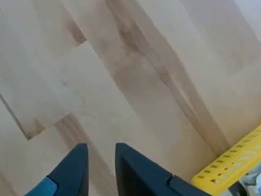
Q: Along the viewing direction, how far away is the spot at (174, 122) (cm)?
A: The camera is 23.1 cm from the spot at (174, 122).
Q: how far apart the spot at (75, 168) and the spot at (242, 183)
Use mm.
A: Around 175 mm.
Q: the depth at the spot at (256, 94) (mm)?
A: It's roughly 252 mm from the lens.
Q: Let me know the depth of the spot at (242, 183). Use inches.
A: Roughly 8.4 in.
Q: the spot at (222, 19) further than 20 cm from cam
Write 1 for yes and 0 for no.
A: 1
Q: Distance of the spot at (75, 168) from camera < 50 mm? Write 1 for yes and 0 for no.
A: 0
